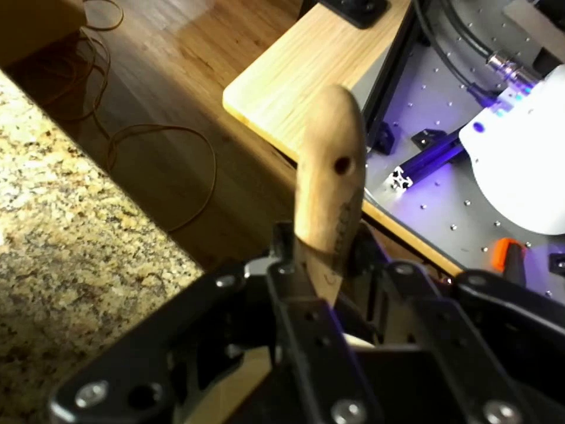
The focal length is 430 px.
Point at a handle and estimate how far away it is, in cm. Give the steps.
Location: (330, 180)
Edge pixels: (296, 190), (362, 198)
Apparent size = sqrt((362 - 296)^2 + (198 - 190)^2) = 66 px
Real size: about 2.2 cm
Distance = focal length * real size / apparent size = 430 * 2.2 / 66 = 14.3 cm
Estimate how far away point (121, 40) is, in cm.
168.3
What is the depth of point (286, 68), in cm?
56.1
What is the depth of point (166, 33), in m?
1.729
